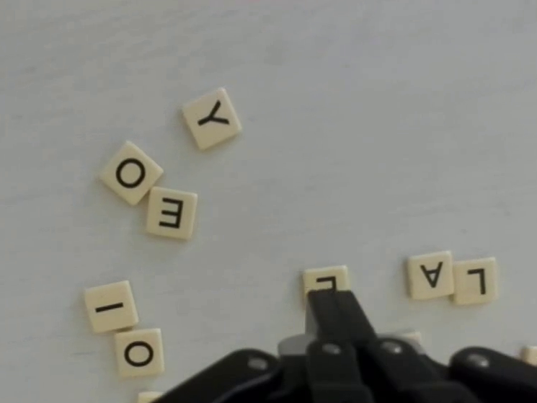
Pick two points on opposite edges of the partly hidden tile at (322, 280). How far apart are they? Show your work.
True span ≈ 2.0 cm
Edges: (301, 284), (348, 277)
Apparent span = √((348 - 301)² + (284 - 277)²) = 48 px
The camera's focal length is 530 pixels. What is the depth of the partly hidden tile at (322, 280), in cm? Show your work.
Depth = focal length · true span / apparent span = 530 · 2.0 / 48 = 22.1 cm
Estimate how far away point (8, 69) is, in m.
0.200
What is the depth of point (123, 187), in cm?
20.6
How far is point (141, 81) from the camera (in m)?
0.205
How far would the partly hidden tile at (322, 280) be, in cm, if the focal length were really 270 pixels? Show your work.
Depth = focal length · true span / apparent span = 270 · 2.0 / 48 = 11.2 cm
